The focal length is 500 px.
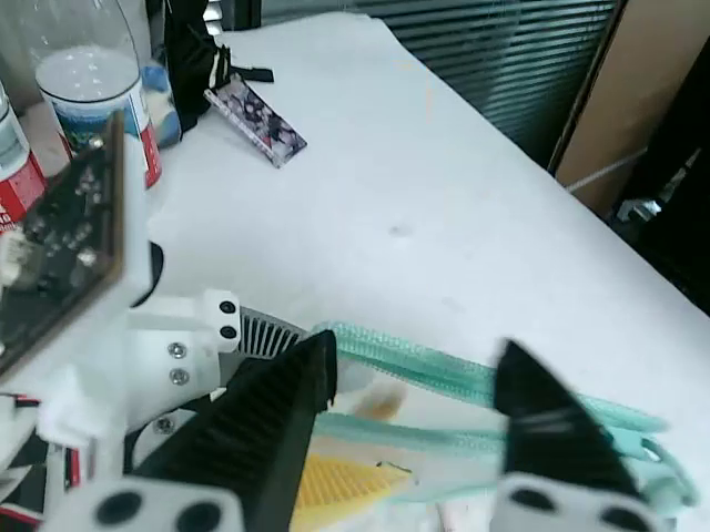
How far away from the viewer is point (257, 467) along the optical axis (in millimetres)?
86

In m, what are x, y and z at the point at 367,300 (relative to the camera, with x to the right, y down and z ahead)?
(0.002, 0.030, 0.434)

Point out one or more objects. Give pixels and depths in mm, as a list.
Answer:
- patterned card (259, 120): 503 mm
- bottle (88, 79): 316 mm

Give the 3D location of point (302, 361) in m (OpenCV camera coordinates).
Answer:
(-0.015, 0.023, 0.118)

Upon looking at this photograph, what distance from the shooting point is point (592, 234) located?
21.19 inches

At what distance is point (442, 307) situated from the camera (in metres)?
0.444

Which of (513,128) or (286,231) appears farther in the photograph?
(513,128)

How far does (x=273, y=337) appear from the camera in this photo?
0.659 ft

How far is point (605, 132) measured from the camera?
1341mm

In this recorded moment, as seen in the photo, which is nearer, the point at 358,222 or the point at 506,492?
the point at 506,492

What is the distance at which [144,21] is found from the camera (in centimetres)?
38.4

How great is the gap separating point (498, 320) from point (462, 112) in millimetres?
306

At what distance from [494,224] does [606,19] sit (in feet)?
2.780

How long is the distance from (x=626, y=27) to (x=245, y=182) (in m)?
0.950

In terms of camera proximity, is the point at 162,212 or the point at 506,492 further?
the point at 162,212

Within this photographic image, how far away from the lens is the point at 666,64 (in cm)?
126.8

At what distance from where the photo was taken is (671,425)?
1.356 ft

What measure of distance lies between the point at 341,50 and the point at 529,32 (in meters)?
0.541
